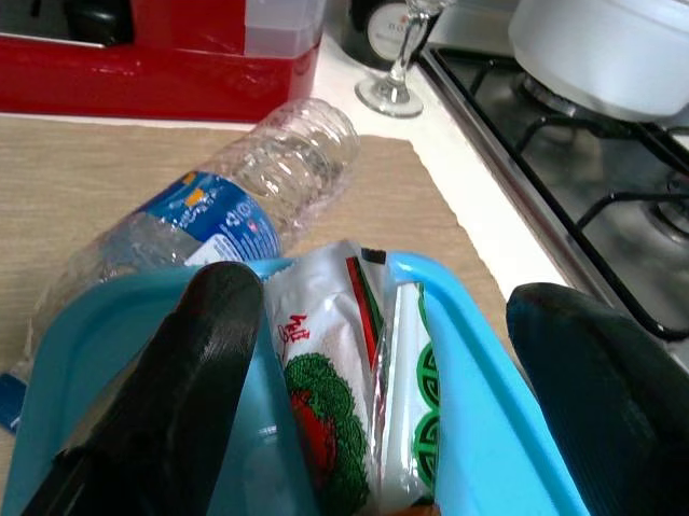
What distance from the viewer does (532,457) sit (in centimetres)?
13.6

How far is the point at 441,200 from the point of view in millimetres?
326

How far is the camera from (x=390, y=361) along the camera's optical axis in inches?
4.16

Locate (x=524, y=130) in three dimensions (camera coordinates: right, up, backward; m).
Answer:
(0.166, 0.117, -0.401)

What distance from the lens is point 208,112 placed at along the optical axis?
0.305 meters

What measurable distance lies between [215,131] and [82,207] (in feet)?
0.341

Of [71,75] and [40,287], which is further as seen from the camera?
[71,75]

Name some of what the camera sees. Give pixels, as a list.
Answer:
- clear plastic water bottle (267, 186)

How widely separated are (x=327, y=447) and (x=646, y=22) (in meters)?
0.398

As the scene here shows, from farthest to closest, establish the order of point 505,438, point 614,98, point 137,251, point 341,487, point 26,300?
point 614,98
point 26,300
point 137,251
point 505,438
point 341,487

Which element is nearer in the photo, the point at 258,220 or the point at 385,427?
the point at 385,427

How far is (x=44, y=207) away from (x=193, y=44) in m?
0.128

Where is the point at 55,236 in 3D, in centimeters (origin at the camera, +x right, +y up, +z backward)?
(-14.7, 1.1, -22.2)

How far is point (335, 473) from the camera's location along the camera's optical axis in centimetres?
9.4

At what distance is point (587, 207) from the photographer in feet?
1.148

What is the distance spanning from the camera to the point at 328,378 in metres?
0.106

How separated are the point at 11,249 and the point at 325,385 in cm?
19.3

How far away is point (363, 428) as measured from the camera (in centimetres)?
9.7
